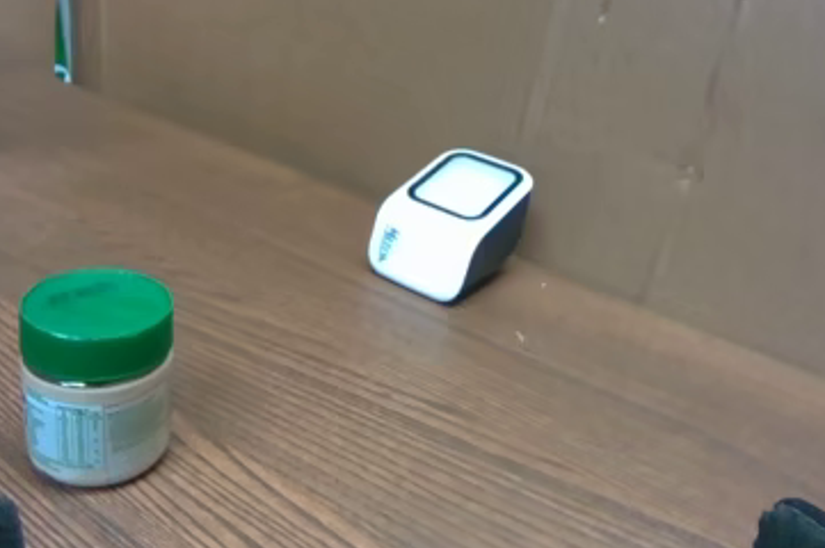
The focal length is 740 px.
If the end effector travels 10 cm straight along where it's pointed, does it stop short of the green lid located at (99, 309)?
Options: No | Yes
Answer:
Yes
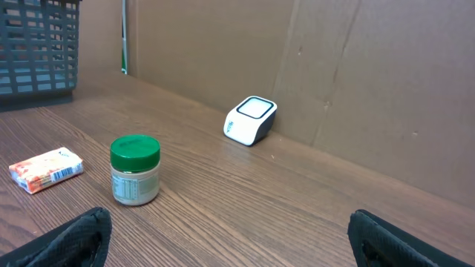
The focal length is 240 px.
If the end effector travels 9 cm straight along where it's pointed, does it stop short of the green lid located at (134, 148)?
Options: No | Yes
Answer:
Yes
